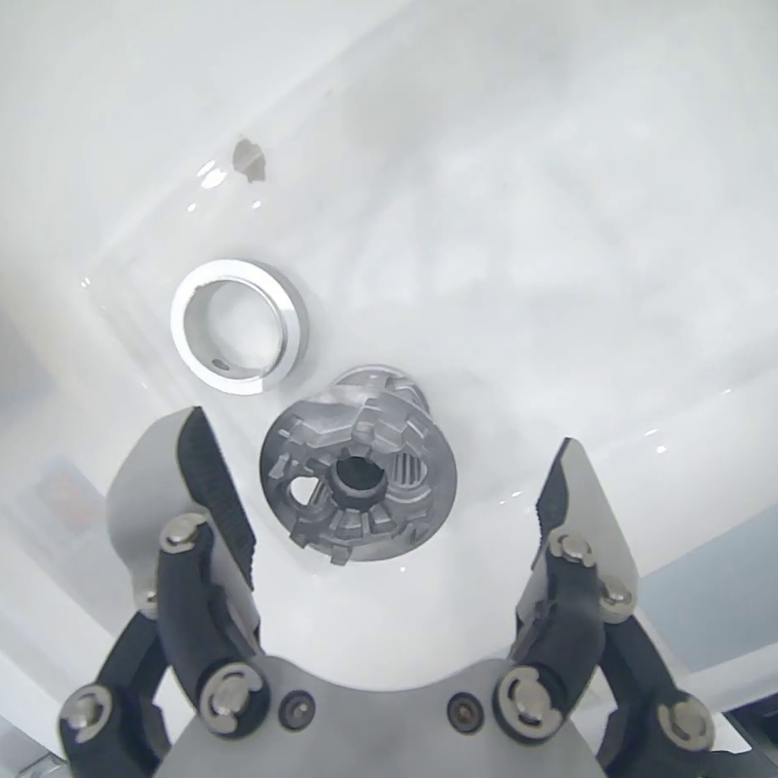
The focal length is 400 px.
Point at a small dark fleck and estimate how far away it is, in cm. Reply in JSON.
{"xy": [248, 159], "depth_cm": 13.1}
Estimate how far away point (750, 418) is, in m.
0.146
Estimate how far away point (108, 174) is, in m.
0.137
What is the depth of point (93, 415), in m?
0.172
